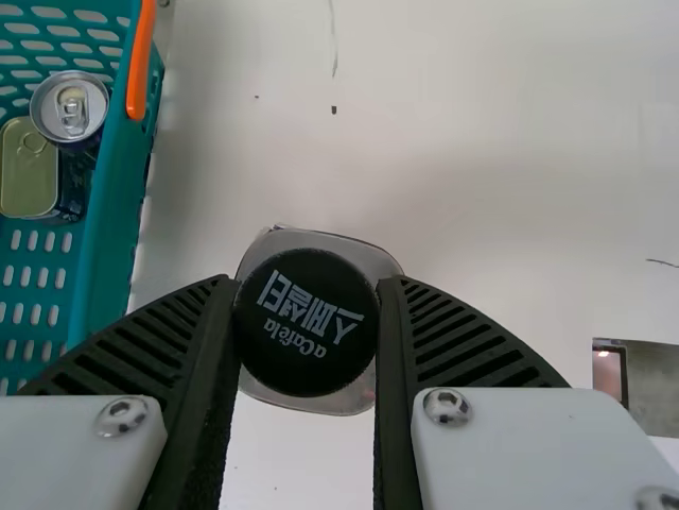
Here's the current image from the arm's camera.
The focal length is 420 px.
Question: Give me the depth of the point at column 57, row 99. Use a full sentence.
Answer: The distance between the lens and the point at column 57, row 99 is 290 millimeters.

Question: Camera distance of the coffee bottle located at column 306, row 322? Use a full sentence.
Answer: The depth of the coffee bottle located at column 306, row 322 is 108 millimeters.

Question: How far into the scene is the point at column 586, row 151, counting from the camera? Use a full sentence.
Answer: The depth at the point at column 586, row 151 is 308 millimeters.

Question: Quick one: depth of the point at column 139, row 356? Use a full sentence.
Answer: Relative to the camera, the point at column 139, row 356 sits at a depth of 87 millimeters.

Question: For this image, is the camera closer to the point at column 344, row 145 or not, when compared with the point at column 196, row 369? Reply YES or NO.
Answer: NO.

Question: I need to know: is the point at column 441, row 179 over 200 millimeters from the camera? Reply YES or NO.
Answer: YES.

